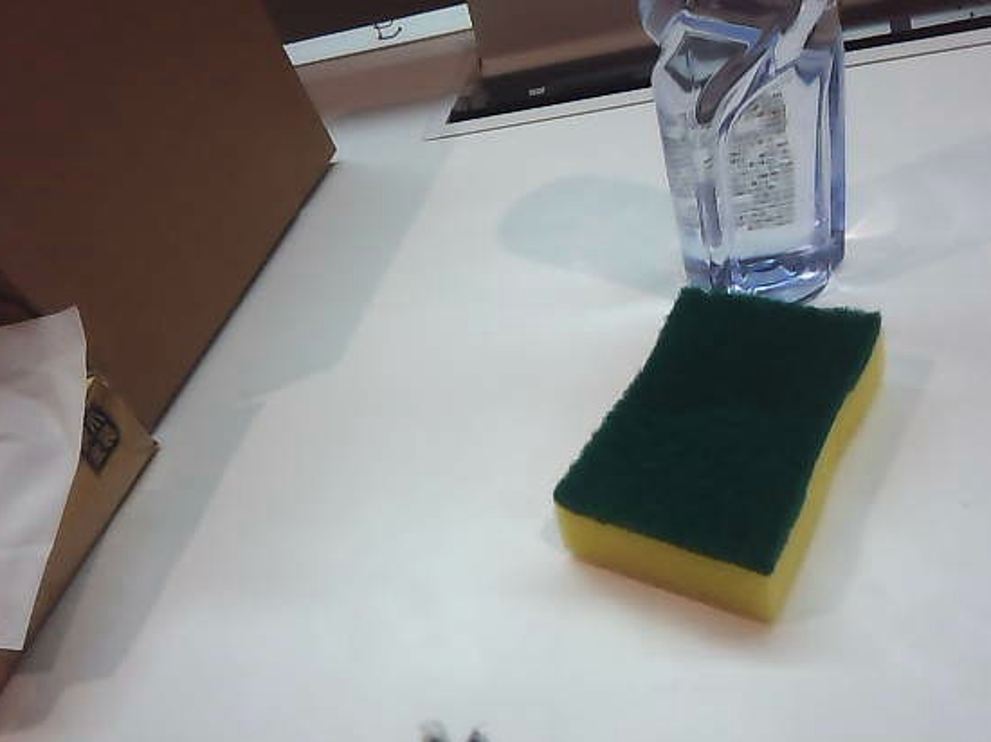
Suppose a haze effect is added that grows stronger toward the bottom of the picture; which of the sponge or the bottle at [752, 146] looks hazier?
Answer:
The sponge
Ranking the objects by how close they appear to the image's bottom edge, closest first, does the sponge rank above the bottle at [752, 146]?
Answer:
Yes
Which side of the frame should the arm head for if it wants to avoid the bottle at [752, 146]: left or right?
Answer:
Left
